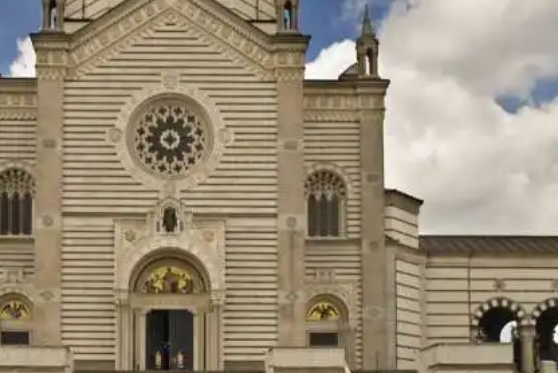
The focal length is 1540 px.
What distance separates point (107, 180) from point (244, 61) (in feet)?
23.6

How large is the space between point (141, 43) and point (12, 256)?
32.2 feet

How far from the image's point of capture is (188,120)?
198 ft

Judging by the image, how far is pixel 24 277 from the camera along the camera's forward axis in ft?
194

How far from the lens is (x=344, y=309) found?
60.2m

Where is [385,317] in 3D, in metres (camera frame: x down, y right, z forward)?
(5.04, 4.10, 59.99)

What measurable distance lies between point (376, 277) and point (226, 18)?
1174 centimetres

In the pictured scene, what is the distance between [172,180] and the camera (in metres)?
59.3

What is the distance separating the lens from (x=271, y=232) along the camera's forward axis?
194 ft

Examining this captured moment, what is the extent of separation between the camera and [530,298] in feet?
210

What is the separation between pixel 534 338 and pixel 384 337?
7.60 metres

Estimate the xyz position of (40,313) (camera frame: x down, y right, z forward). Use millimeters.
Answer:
(4793, -8978, 57730)

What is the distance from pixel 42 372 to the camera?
169 ft

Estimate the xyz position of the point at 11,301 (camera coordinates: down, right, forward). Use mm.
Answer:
(4469, -10394, 59379)

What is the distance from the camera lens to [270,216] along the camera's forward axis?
59.1m

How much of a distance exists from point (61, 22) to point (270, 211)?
39.2 feet

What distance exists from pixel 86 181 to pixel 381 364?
13.3 metres

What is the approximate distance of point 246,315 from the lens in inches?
2304
